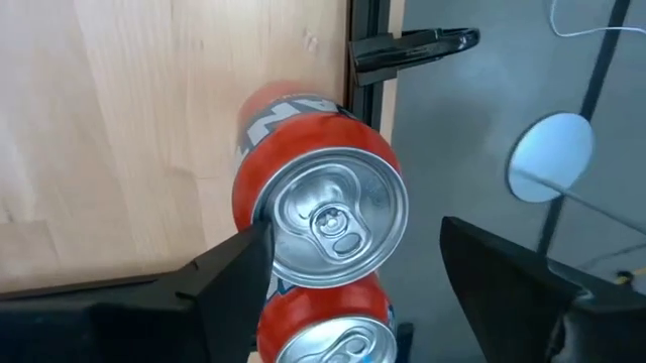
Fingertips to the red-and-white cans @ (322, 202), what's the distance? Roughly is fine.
2cm
